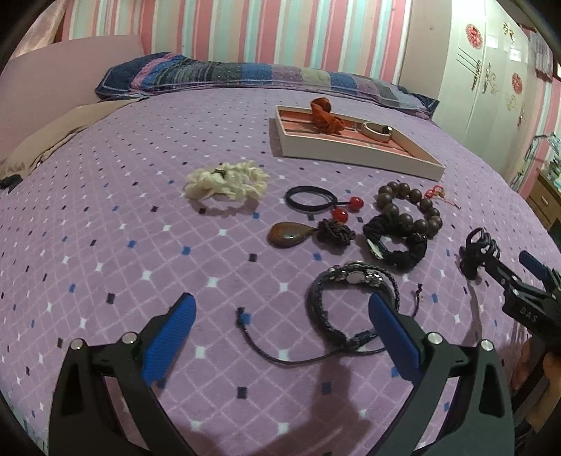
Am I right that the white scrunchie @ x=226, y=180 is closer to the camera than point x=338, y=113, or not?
Yes.

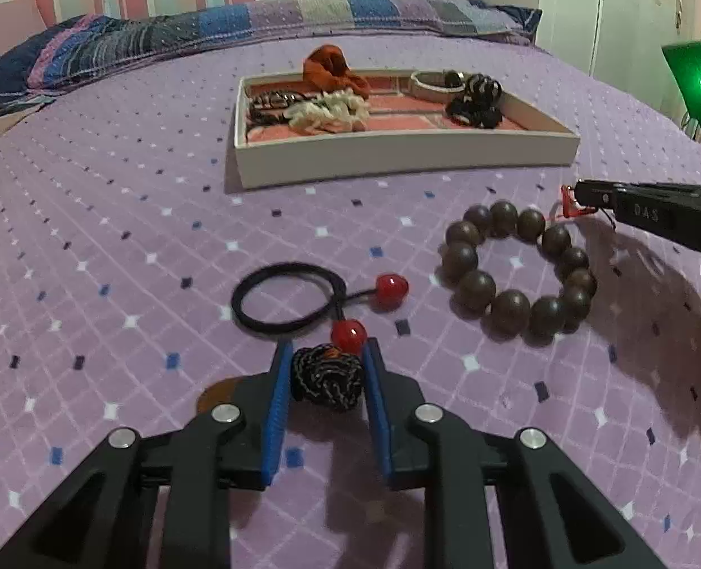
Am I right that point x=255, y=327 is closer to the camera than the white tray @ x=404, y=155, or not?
Yes.

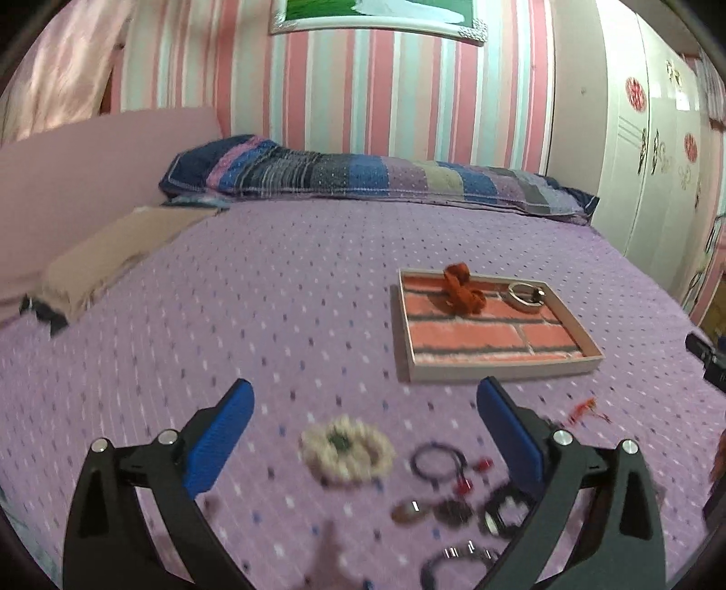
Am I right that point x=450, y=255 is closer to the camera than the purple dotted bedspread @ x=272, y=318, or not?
No.

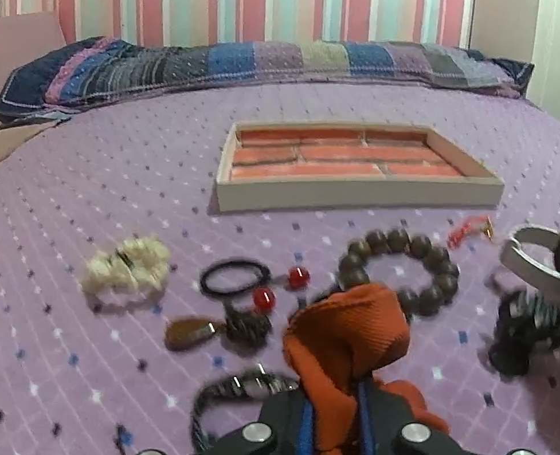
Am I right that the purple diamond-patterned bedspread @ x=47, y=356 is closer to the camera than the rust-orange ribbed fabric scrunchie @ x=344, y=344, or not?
No.

